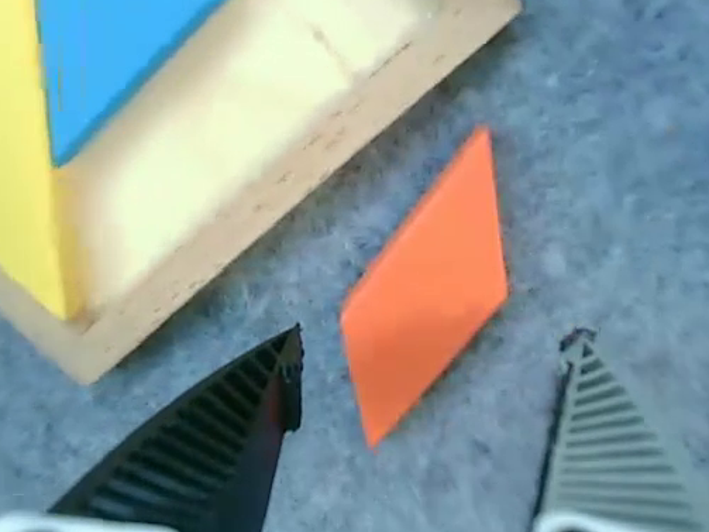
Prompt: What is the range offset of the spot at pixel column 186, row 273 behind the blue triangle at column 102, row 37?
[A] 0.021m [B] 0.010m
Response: A

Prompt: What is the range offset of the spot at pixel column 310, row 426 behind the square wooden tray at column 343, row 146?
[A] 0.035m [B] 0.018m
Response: A

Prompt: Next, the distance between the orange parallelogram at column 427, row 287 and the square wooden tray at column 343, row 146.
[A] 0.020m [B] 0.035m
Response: B

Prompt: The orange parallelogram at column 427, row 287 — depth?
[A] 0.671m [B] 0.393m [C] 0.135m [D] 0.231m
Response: C

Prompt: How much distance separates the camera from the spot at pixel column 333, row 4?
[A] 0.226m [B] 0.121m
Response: B

